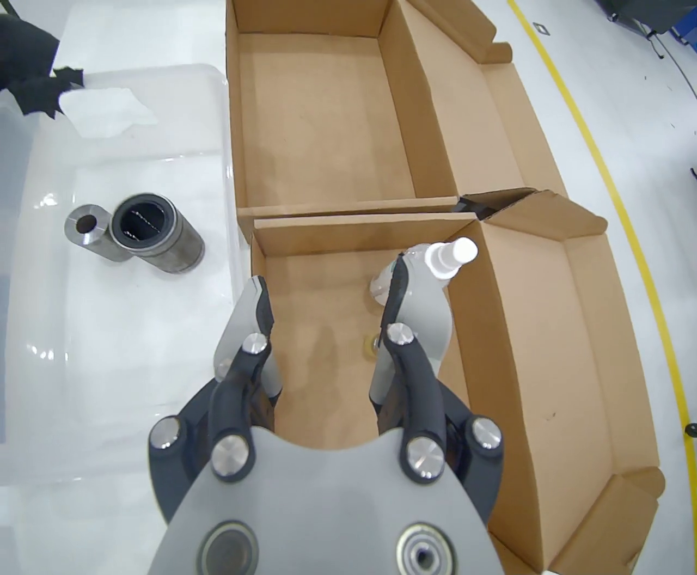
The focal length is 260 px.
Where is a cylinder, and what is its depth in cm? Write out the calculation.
Pixel: (146, 226)
Endpoints: (144, 260), (174, 206)
Apparent size = sqrt((174 - 144)^2 + (260 - 206)^2) = 62 px
True size ≈ 5.0 cm
Distance = focal length * true size / apparent size = 260 * 5.0 / 62 = 21.0 cm
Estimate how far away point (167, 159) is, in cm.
28.7
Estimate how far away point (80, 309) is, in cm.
24.2
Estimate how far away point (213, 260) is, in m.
0.272
